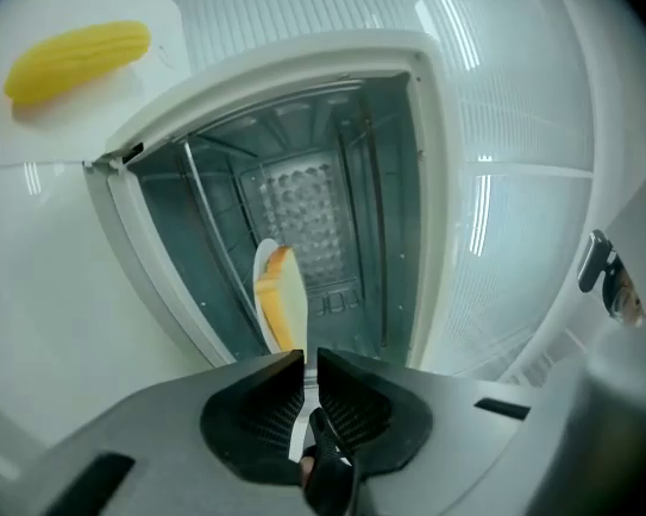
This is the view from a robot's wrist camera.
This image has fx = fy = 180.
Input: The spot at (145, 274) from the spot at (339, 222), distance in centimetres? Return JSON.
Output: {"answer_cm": 33.7}
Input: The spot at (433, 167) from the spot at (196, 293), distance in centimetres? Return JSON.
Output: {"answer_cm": 24.7}
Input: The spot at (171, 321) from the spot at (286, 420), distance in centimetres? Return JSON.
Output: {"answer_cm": 16.5}
